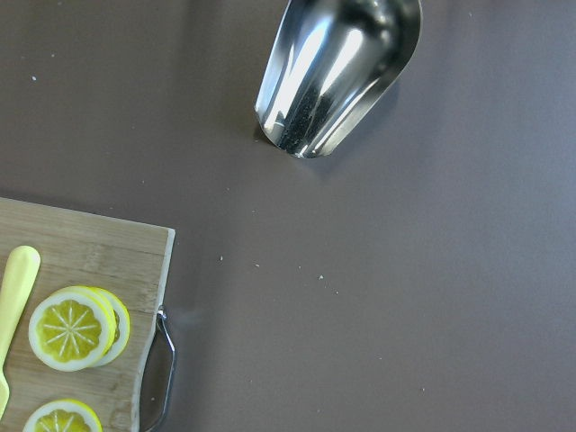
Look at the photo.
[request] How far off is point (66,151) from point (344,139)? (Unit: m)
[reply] about 0.221 m
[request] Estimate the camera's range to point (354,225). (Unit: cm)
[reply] about 33.5 cm
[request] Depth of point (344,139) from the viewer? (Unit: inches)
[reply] about 13.2 in
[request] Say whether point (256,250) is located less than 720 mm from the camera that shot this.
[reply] yes
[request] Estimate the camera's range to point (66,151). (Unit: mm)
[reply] about 329 mm
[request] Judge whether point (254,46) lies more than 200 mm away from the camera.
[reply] yes
